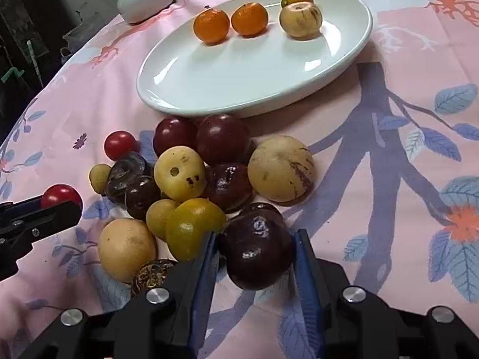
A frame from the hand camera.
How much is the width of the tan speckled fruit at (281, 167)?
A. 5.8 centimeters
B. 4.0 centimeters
B.
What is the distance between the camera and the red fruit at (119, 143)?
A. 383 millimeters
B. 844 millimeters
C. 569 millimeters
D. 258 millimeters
D.
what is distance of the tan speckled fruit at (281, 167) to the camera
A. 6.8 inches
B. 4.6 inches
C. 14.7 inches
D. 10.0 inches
A.
